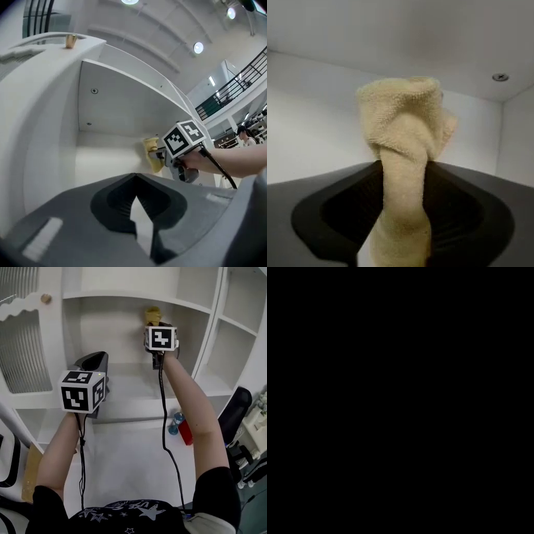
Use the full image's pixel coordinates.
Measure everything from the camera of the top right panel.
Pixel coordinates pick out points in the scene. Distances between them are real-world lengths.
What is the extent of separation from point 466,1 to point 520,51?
0.184 ft

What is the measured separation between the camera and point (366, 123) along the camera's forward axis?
3.94 inches

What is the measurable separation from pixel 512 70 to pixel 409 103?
94 millimetres

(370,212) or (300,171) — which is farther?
(300,171)

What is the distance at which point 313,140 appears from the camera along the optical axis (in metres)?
0.188

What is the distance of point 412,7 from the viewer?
0.237ft

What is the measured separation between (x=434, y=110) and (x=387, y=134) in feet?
0.109

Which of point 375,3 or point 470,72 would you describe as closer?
point 375,3

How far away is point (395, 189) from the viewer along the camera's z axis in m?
0.106

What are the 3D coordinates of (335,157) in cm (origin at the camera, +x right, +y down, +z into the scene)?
(-7.7, 3.1, 18.4)

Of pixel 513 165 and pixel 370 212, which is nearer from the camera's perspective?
pixel 370 212

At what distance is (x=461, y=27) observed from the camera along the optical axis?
0.254 feet

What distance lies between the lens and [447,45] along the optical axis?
3.92 inches

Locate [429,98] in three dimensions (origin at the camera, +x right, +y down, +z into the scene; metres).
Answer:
(0.017, -0.021, 0.089)

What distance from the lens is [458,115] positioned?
17.6cm

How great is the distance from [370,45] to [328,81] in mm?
99

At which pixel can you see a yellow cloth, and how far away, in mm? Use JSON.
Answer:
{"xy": [401, 133], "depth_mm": 98}

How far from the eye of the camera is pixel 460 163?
17.2 cm
